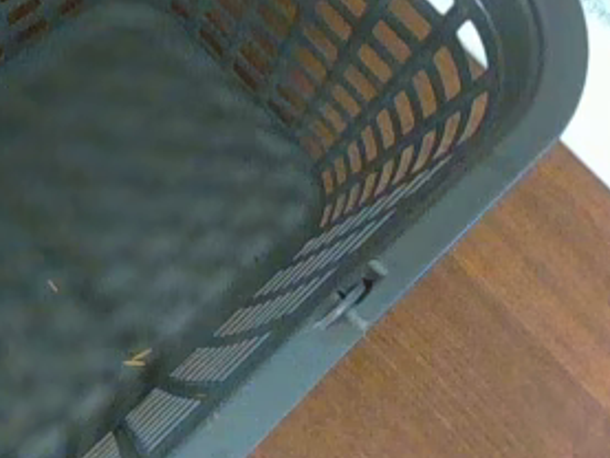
**Does the surface at (205, 144) lie farther from the camera than the surface at (298, 353)?**
Yes

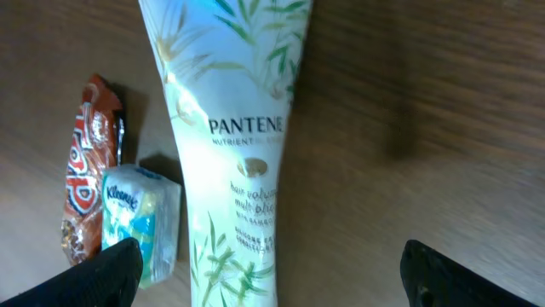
**Does the surface at (468, 195) lie farther from the camera than the surface at (311, 220)?**
No

